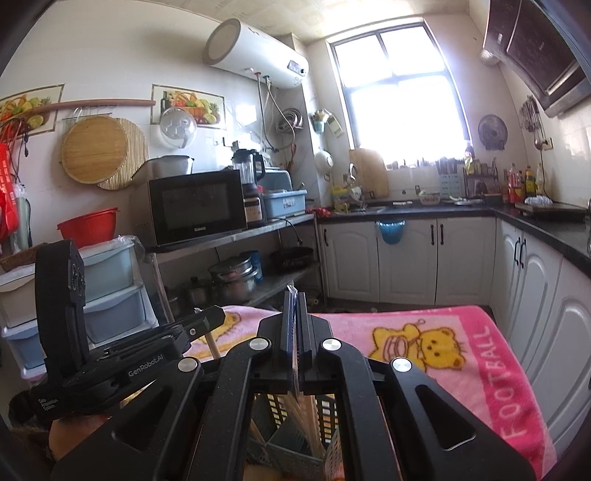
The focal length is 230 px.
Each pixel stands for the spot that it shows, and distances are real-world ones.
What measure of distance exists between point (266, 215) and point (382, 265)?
2.709ft

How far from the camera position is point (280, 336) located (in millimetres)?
89

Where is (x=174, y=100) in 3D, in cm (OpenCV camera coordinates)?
(-74.1, -88.4, 106.0)

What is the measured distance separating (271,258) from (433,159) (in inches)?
62.09

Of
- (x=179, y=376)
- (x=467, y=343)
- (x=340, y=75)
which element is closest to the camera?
(x=179, y=376)

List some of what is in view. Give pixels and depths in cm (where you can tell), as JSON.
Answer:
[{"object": "basket", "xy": [280, 447]}, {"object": "blanket", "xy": [461, 351], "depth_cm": 32.3}]

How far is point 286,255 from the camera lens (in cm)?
157.7

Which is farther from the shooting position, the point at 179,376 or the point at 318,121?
the point at 318,121

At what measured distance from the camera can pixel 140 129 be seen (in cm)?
89.9

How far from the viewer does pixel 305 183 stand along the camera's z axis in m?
1.905

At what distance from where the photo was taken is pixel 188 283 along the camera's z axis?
1.149 metres

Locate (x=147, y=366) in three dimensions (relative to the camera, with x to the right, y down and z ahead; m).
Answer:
(-0.078, 0.066, 0.090)

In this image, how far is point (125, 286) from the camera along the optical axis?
2.118 feet

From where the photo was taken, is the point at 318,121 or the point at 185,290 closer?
the point at 185,290

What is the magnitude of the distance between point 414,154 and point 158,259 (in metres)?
1.994

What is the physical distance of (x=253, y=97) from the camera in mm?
1597

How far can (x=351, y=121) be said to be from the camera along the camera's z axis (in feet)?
6.362

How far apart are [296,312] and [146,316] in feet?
2.921
